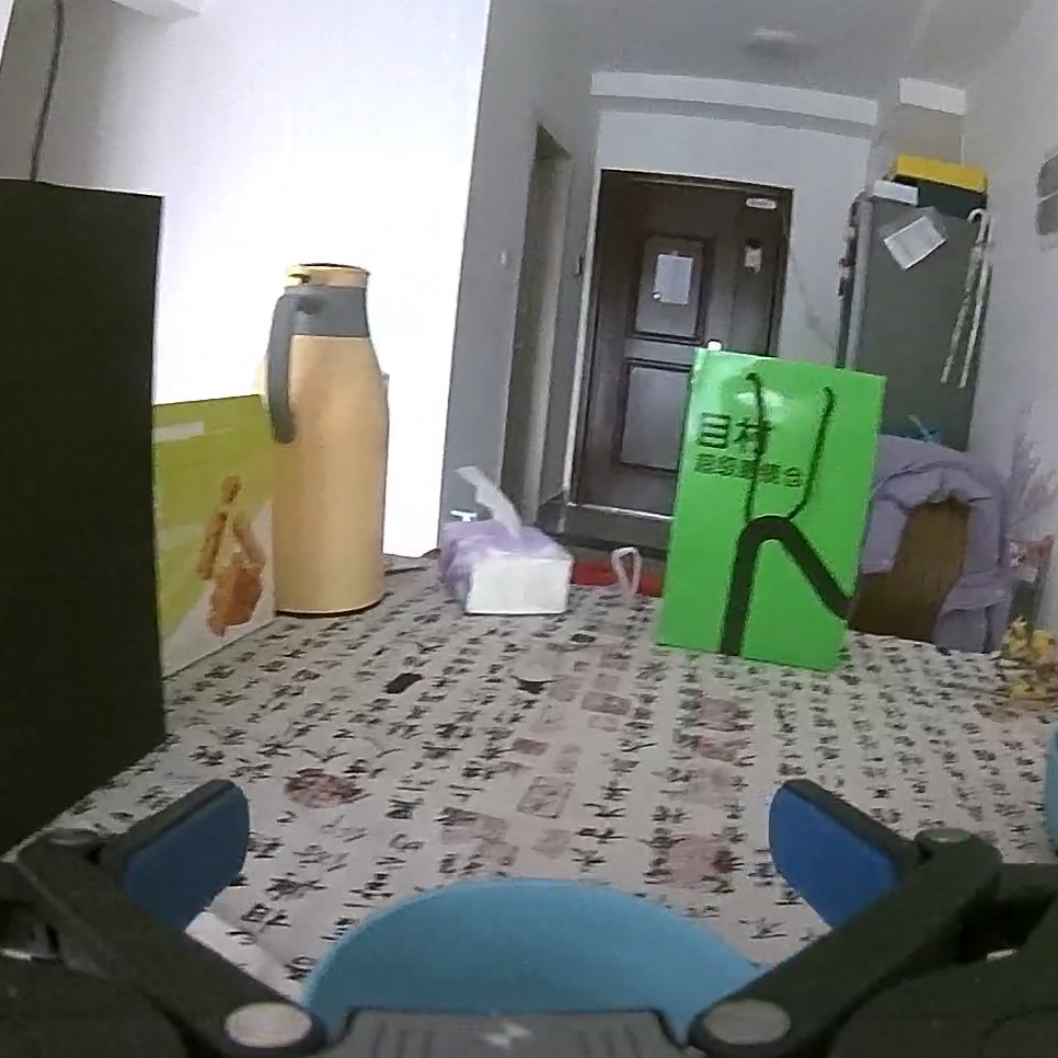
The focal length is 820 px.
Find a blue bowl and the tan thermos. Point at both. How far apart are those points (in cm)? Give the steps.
Blue bowl: at (530, 939), depth ≈ 29.4 cm
Tan thermos: at (329, 447), depth ≈ 73.2 cm
Gap across the image ≈ 31.4 cm
Depth gap = 73.2 - 29.4 = 43.8 cm
Total distance = √(gap across the image² + depth gap²) = √(31.4² + 43.8²) = 53.9 cm
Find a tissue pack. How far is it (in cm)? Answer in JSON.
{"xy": [504, 568], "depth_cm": 81.8}
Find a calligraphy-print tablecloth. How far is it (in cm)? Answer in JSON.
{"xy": [519, 732], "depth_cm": 58.9}
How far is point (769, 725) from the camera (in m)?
0.631
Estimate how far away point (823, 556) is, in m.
0.737
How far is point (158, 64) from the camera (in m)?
3.055
